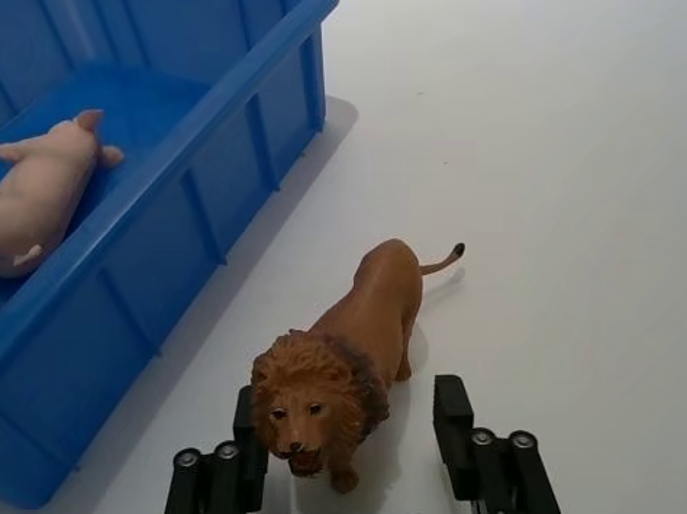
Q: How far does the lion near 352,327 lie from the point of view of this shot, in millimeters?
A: That's 157 mm.
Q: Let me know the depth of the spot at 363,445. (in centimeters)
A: Roughly 19.1 cm from the viewpoint.
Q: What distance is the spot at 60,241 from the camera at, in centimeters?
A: It's about 23.6 cm away.
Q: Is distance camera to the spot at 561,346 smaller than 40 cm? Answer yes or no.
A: Yes.
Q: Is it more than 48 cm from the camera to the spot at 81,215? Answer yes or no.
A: No.
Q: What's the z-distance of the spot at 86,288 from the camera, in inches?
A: Close to 6.4 in.
